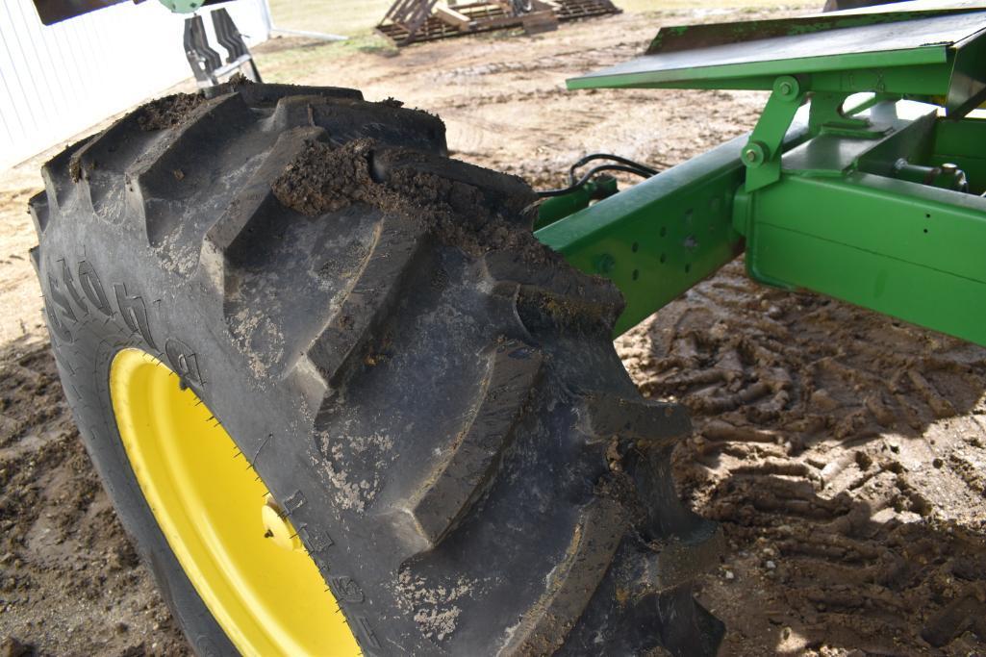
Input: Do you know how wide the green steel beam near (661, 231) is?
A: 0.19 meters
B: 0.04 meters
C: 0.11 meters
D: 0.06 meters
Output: A
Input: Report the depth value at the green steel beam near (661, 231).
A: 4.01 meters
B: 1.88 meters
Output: B
